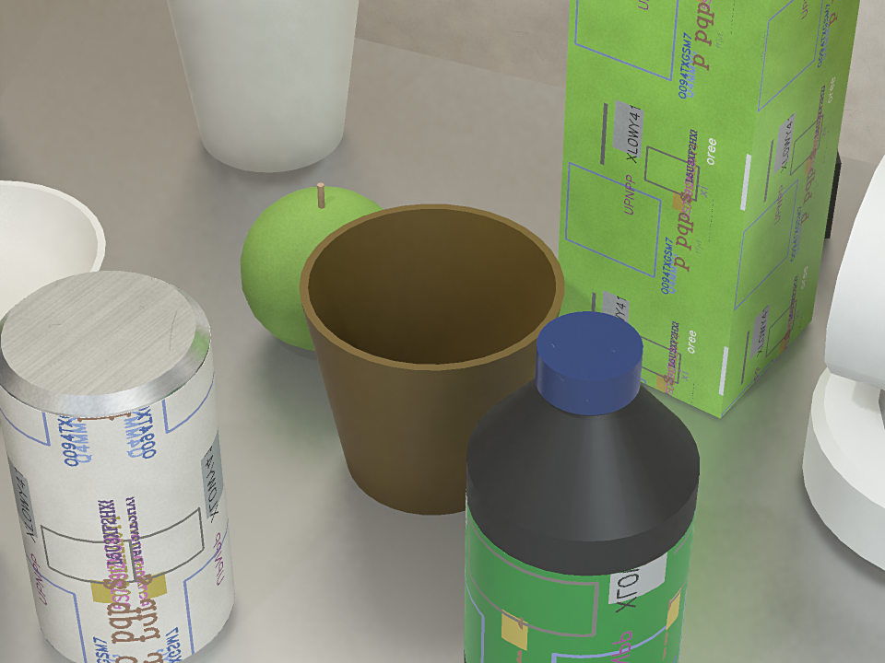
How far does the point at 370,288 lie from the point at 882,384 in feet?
0.604

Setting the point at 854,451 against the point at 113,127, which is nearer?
the point at 854,451

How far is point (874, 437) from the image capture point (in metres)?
0.709

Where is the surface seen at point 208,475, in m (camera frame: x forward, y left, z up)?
(0.639, 0.072, -0.045)

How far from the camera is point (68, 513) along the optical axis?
62.3 centimetres

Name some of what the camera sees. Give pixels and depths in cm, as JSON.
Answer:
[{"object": "can", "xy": [117, 467], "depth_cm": 61.0}]

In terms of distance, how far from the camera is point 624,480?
583mm

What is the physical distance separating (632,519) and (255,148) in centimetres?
34.7

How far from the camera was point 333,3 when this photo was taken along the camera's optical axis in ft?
2.745

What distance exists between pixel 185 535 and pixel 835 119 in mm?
281

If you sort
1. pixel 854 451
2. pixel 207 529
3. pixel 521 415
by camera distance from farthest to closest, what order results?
pixel 854 451 → pixel 207 529 → pixel 521 415

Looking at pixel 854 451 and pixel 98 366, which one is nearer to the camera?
pixel 98 366

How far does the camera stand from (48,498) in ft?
2.043

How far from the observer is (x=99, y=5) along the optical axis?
0.991 m

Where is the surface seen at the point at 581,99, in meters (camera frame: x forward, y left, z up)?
(0.723, -0.049, 0.081)

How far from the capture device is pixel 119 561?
63.5cm

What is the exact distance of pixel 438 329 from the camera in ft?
2.490

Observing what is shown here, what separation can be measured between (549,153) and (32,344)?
34.1cm
